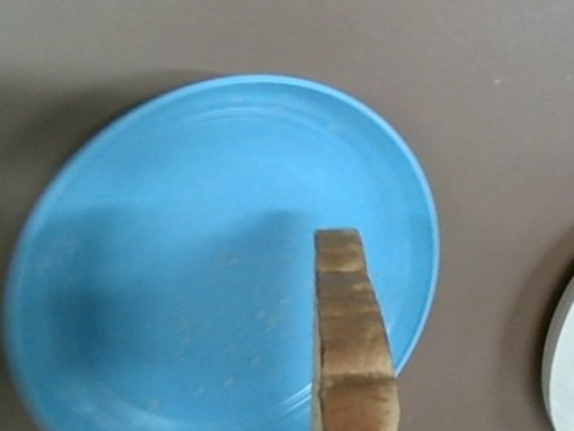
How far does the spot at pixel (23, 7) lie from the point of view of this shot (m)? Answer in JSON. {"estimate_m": 0.274}
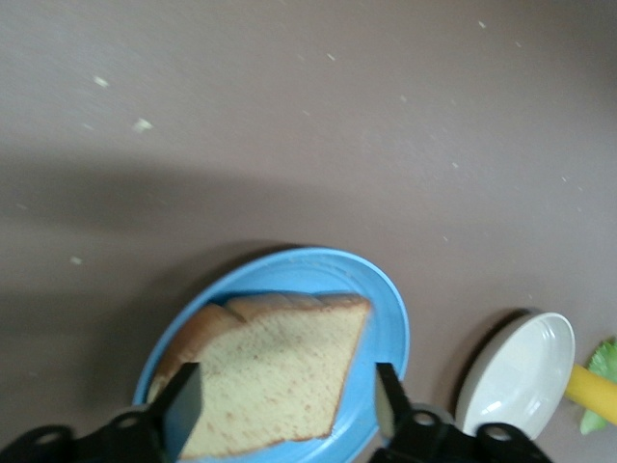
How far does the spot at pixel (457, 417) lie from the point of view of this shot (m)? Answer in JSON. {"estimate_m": 0.389}
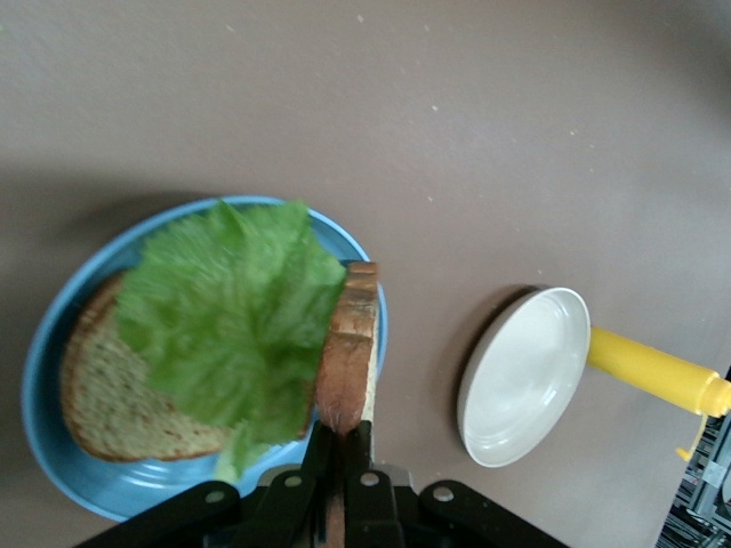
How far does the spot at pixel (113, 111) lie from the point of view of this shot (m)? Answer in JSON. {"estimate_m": 0.200}
